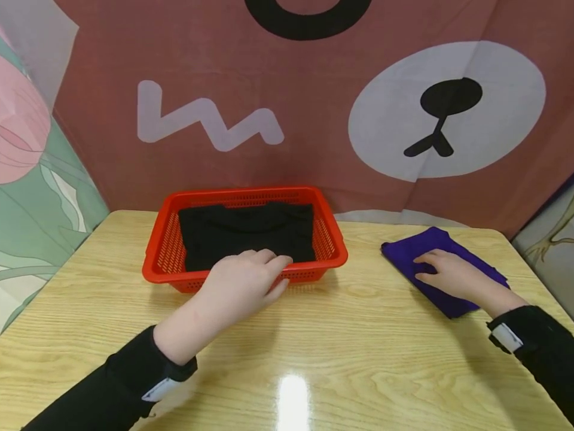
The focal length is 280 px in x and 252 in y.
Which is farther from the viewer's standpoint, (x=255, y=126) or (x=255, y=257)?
(x=255, y=126)

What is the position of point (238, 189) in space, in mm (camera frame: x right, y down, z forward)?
(-108, -64, 636)

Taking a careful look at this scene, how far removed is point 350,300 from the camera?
54.5 centimetres

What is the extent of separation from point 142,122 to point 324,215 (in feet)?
1.360

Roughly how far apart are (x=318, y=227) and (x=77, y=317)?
0.486 m

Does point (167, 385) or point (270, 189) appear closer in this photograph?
point (167, 385)

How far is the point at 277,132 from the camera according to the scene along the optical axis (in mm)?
560

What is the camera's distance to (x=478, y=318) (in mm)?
504

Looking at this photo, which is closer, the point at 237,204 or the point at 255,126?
the point at 255,126

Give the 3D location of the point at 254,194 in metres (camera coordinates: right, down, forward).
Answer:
(-0.074, -0.053, 0.647)

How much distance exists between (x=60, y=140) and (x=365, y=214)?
0.680 m

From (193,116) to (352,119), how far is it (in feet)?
0.996

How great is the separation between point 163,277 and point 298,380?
0.276 metres

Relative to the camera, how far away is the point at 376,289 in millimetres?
566

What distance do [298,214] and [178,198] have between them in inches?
10.55

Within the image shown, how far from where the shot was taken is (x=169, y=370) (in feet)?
0.922

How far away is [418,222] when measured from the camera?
0.706m

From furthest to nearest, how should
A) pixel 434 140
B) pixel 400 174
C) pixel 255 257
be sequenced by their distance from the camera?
pixel 400 174, pixel 434 140, pixel 255 257

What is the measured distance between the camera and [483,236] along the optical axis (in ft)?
2.250

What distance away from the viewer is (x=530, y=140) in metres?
0.519

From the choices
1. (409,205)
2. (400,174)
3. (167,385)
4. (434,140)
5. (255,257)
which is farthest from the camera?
(409,205)

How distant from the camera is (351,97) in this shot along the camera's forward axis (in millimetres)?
506

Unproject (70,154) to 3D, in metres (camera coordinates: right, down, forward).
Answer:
(-0.446, -0.140, 0.579)
